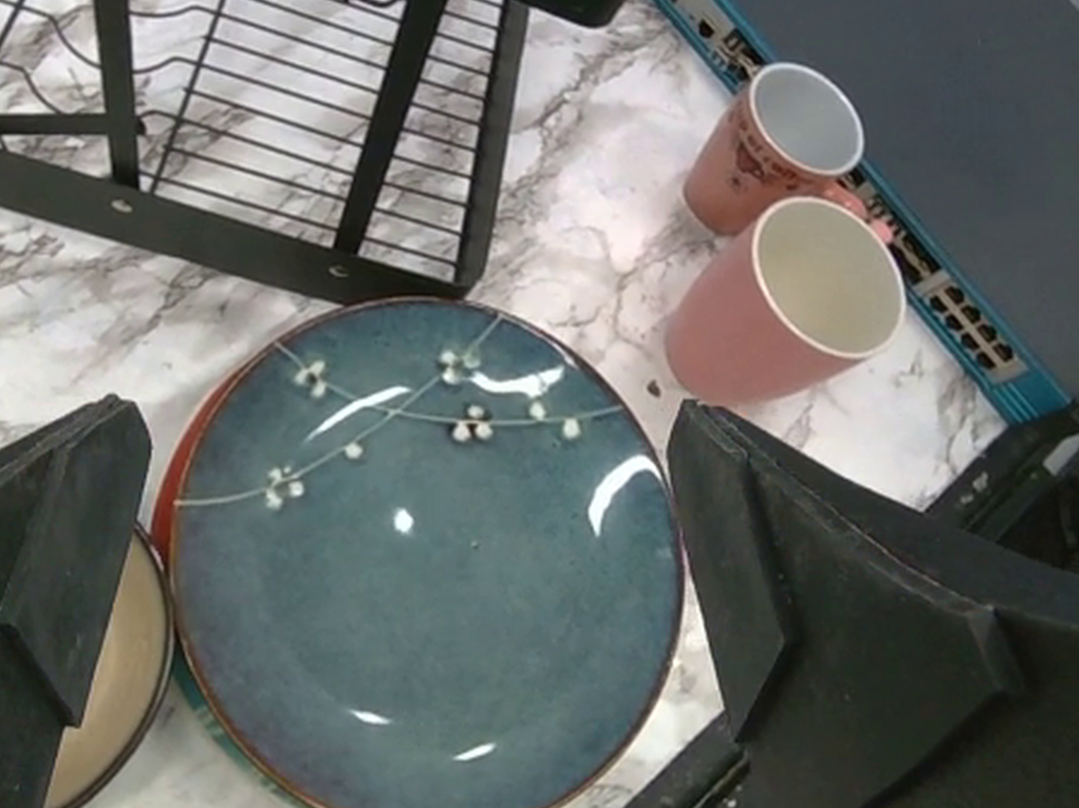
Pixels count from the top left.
> What displacement of the dark teal-blue flowered plate near [426, 542], in camera-frame left/right, up/down and forward/back, would make it coincide with the mug near [801, 296]? Give it in m.
right: 0.192 m; up: 0.103 m; forward: 0.094 m
> Please say whether the mug is narrow enough for gripper fingers that open to 0.1 m.
yep
